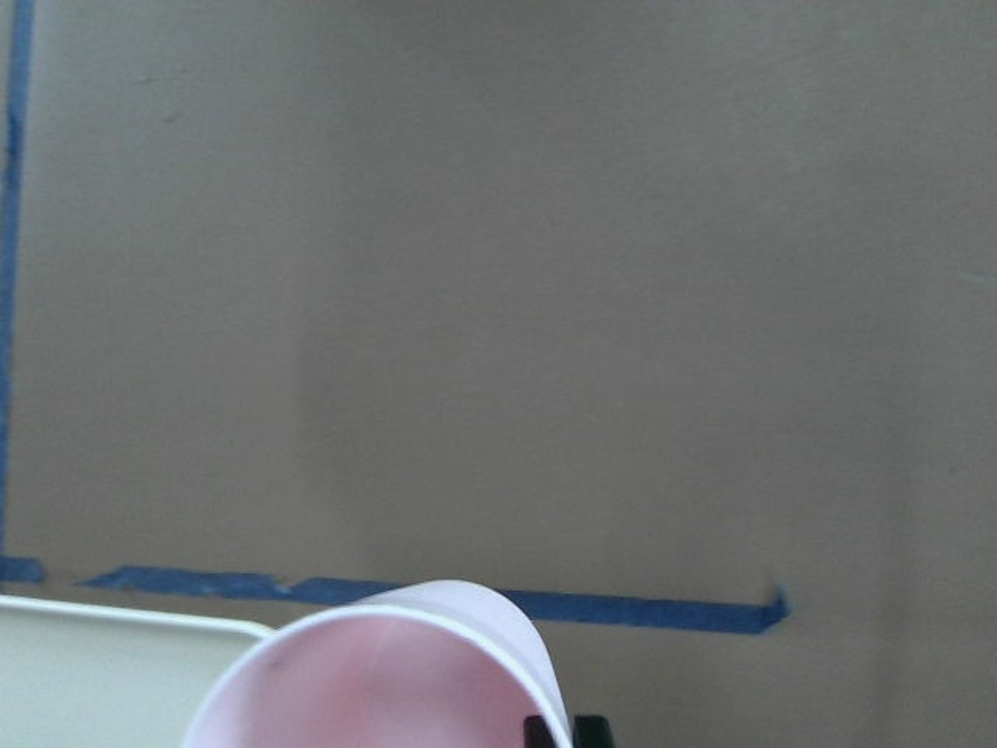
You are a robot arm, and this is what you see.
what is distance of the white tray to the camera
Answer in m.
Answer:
0.281
